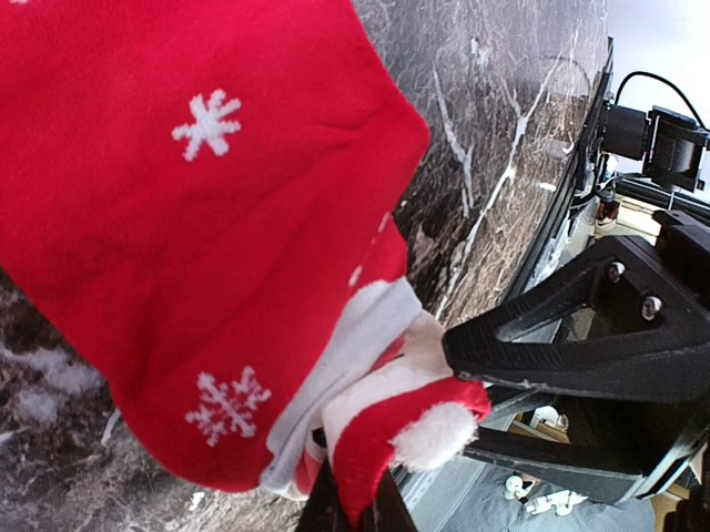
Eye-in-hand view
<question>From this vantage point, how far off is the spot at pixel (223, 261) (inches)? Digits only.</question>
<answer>2.5</answer>
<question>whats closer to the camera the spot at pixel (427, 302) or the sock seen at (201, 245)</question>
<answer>sock seen at (201, 245)</answer>
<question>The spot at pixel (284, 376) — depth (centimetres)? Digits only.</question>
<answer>7.2</answer>
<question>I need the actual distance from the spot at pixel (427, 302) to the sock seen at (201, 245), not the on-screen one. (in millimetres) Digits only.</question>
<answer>113</answer>
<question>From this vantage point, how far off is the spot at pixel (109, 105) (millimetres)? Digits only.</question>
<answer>44</answer>
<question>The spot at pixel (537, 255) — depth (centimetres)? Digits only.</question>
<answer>30.2</answer>
